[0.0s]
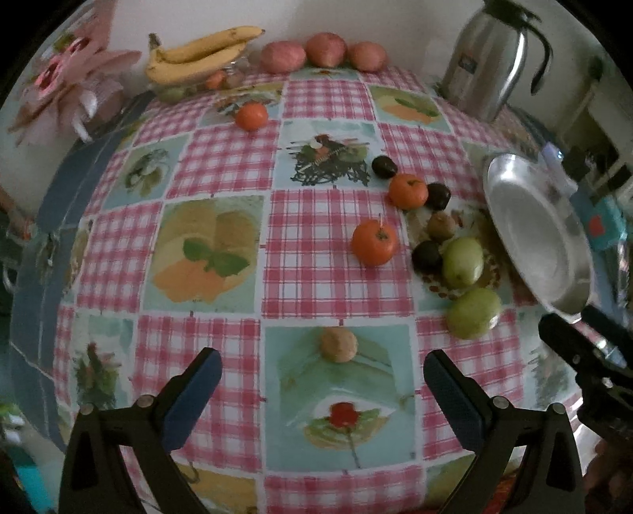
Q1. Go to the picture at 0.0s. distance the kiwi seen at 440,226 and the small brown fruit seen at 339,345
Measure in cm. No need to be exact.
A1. 13

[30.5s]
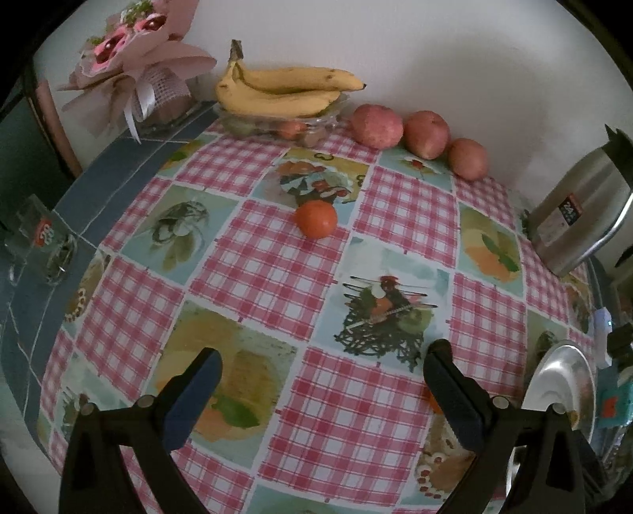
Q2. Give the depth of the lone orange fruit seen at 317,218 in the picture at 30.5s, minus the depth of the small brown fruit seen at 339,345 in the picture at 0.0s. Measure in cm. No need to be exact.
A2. 5

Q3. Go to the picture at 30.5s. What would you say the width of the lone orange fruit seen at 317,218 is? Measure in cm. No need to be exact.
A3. 4

